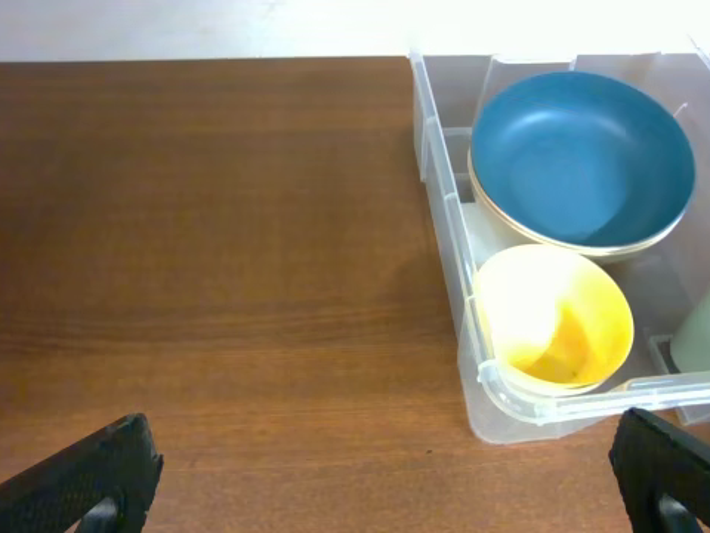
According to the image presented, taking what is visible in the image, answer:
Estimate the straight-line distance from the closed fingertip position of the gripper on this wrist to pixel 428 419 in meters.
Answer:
0.297

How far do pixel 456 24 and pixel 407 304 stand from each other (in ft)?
1.337

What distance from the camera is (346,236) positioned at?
47.9cm

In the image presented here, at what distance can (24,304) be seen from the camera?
1.458 ft

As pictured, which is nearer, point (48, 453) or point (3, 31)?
point (48, 453)

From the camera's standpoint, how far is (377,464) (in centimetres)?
35.7

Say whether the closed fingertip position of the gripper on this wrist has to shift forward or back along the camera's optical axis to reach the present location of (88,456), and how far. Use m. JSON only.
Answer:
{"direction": "back", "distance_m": 0.017}

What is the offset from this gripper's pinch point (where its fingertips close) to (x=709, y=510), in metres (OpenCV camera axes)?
(0.045, 0.002, -0.029)

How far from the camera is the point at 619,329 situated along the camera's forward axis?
0.341m

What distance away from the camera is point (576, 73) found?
467 mm

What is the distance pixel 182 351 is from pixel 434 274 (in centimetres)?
23.2

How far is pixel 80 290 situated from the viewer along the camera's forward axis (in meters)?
0.451

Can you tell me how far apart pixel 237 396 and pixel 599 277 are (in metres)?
0.301

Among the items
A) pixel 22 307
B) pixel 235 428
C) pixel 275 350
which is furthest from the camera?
pixel 22 307

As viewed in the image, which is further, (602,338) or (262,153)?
(262,153)

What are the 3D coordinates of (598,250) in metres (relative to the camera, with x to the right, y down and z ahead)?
(0.203, -0.013, 0.385)

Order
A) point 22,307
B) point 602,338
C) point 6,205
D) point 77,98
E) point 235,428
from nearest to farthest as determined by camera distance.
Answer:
point 602,338 → point 235,428 → point 22,307 → point 6,205 → point 77,98

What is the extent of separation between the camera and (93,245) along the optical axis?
1.576 feet

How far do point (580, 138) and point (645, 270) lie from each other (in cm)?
15.0

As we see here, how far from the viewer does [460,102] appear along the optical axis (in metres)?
0.529

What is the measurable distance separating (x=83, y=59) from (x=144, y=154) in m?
0.216

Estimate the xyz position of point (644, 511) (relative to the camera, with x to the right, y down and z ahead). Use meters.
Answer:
(0.052, 0.044, 0.082)

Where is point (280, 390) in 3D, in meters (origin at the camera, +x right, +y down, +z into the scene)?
(-0.060, 0.100, 0.392)

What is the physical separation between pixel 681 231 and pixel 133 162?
0.580 metres

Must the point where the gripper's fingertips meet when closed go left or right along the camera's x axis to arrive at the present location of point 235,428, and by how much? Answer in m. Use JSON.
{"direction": "left", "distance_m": 0.097}

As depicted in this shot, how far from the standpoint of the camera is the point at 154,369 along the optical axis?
406 mm

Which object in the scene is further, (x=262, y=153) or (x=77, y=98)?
(x=77, y=98)
